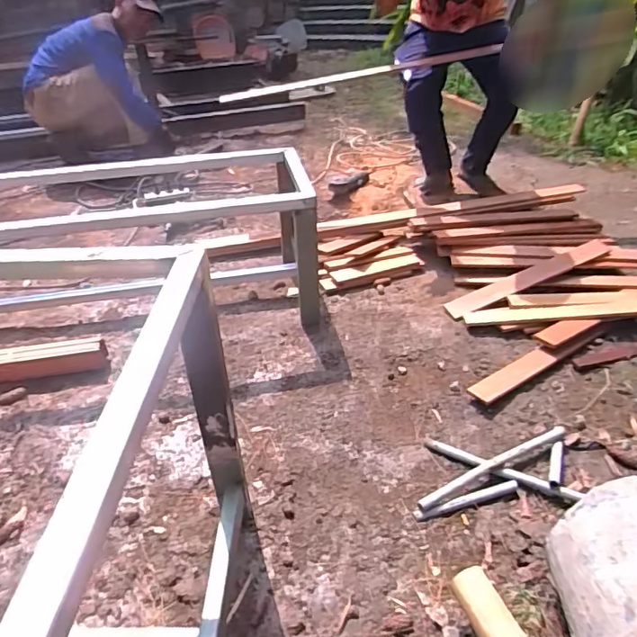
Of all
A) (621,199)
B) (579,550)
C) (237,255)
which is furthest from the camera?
(621,199)

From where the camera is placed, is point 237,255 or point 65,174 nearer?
point 65,174

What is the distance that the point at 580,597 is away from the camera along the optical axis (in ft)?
2.383

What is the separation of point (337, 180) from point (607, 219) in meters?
1.097

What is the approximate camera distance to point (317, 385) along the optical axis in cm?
137.5

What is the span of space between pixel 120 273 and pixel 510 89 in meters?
1.673

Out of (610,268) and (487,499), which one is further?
(610,268)

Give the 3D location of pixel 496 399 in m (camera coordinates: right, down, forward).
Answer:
(0.433, 0.196, 1.295)

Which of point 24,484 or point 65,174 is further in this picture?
point 65,174

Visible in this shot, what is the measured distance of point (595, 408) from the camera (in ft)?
4.179

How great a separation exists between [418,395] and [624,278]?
78.8 cm

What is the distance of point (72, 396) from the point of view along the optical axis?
1363 mm

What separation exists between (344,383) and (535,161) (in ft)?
6.217

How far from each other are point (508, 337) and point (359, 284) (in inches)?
19.36

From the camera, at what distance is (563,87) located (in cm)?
207.0

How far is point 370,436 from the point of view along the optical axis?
1.238m

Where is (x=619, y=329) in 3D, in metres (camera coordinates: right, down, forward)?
(0.856, 0.032, 1.511)

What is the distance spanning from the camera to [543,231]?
1785mm

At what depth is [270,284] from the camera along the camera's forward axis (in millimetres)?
1729

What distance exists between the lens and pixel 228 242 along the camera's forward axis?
6.310ft

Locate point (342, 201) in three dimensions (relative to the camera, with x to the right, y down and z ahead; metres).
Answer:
(0.101, -0.497, 2.249)

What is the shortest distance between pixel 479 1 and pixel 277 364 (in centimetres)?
156.6

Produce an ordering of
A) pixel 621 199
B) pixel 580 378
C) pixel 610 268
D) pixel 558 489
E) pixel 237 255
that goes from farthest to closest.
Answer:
pixel 621 199 → pixel 237 255 → pixel 610 268 → pixel 580 378 → pixel 558 489
